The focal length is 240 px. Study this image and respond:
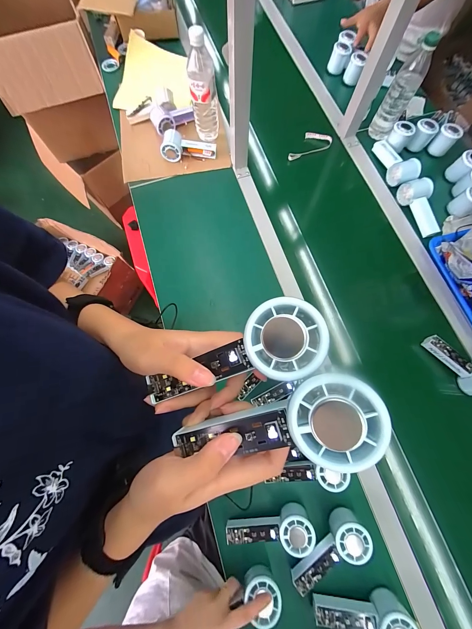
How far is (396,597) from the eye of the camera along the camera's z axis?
16.42 inches

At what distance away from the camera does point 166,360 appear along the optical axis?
0.187 meters

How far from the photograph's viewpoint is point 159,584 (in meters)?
0.534

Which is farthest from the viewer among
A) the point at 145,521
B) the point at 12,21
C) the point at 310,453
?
the point at 12,21

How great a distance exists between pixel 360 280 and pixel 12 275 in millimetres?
1124

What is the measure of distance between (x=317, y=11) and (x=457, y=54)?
1121 millimetres

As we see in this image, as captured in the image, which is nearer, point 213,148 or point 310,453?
point 310,453

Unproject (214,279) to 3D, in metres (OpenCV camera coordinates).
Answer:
(-0.066, -0.105, 0.715)

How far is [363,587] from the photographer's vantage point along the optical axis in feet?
1.426

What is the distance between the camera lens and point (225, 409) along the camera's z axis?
0.207 metres

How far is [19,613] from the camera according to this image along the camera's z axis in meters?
0.163

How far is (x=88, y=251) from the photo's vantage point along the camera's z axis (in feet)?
4.081

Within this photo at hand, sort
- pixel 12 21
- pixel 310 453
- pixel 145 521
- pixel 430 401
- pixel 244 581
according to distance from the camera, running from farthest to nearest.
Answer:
pixel 12 21, pixel 430 401, pixel 244 581, pixel 145 521, pixel 310 453

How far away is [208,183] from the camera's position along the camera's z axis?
691 millimetres

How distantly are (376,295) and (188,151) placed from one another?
884mm

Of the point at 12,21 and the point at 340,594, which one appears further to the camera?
the point at 12,21

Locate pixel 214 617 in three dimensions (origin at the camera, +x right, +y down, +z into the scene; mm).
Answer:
(-34, 457, 370)

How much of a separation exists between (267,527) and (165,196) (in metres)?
0.802

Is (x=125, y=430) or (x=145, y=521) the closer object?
(x=145, y=521)

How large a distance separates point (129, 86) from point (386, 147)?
800 mm

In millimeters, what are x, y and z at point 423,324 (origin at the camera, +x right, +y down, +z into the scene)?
(532, 26, 700)

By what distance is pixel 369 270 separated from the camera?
1.021m

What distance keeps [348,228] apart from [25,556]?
1133 millimetres
